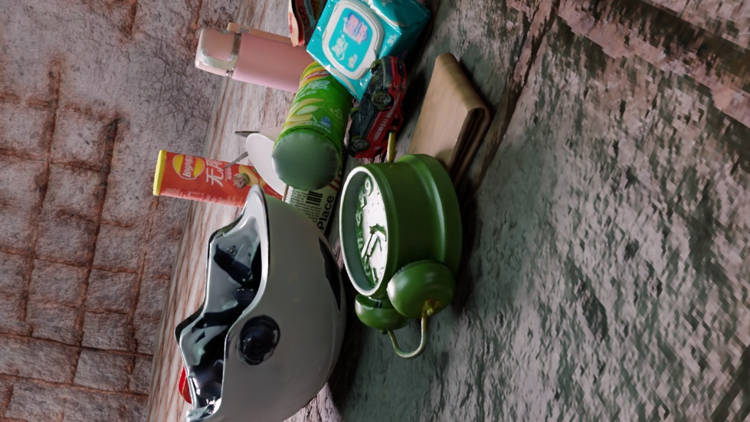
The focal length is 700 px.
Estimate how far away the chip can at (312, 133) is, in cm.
78.4
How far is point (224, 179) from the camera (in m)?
1.06
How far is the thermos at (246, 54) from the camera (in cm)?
96.5
